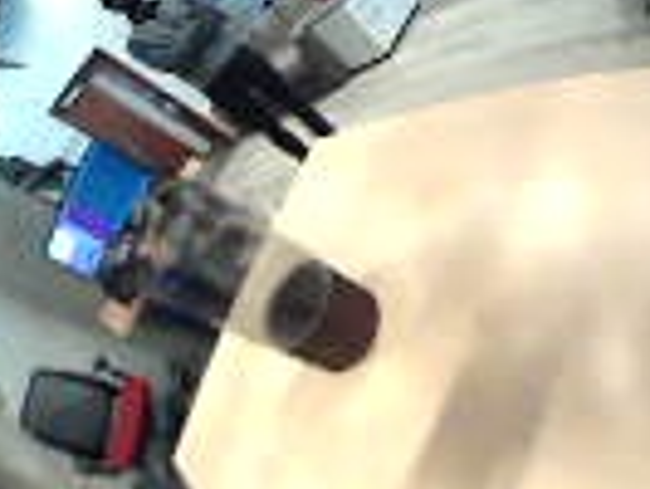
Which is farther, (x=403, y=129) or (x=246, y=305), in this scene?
(x=403, y=129)

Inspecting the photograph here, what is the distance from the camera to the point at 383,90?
2403mm

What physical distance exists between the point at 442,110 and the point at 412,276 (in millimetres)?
296

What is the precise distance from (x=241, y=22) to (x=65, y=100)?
6.724ft

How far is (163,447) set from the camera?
199.2cm

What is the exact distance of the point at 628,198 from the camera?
276 millimetres

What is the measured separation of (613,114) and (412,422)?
403 millimetres

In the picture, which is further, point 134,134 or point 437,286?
point 134,134

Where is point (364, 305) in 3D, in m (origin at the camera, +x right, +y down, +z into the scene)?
(0.045, 0.071, 0.424)

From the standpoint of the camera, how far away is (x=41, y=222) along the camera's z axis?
2.245m

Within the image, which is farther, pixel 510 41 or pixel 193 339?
pixel 193 339

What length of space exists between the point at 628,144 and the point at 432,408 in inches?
13.42

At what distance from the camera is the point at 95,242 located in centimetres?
185.7

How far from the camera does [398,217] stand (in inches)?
19.88

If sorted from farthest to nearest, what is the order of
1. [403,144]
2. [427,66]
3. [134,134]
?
1. [134,134]
2. [427,66]
3. [403,144]

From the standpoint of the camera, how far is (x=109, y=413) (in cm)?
184.8

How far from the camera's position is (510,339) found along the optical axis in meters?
0.301

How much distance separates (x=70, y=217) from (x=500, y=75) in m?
2.271

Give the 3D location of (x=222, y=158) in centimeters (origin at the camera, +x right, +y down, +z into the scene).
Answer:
(-124.0, -104.7, 440.5)

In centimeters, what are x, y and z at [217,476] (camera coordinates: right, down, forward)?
(-18.9, 37.7, 52.4)

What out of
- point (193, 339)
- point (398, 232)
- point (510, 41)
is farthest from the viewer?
point (193, 339)

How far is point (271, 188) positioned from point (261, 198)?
12.0 centimetres

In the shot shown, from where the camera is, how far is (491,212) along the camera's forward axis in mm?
391
